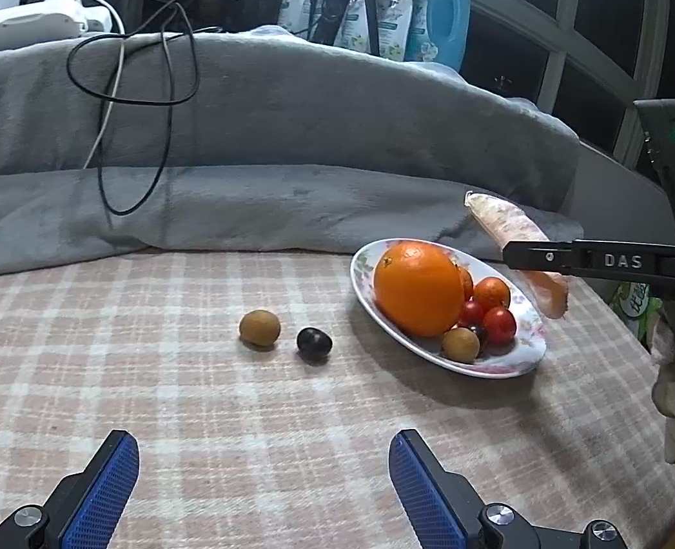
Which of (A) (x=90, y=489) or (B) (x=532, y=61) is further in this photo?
(B) (x=532, y=61)

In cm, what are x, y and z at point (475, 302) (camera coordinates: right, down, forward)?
(12.2, 2.1, 33.5)

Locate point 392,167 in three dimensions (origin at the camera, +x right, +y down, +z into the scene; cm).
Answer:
(6.5, -12.1, 43.6)

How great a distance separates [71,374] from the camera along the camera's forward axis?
0.668 feet

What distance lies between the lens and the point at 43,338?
21.9 centimetres

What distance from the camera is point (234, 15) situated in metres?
0.930

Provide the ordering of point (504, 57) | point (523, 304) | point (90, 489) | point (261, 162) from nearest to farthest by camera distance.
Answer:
point (90, 489)
point (523, 304)
point (261, 162)
point (504, 57)

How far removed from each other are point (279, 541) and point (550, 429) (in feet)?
0.722

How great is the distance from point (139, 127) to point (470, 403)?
0.365m

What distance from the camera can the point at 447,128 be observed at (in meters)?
0.427

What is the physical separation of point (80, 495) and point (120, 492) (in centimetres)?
2.0

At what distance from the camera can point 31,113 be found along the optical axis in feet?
0.874

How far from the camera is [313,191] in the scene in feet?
1.233

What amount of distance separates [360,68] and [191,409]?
343 mm

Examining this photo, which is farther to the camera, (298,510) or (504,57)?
(504,57)

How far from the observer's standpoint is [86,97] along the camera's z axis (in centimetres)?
28.5

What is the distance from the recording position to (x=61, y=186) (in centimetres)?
29.4

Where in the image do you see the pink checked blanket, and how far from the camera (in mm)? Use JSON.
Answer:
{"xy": [13, 385], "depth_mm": 180}
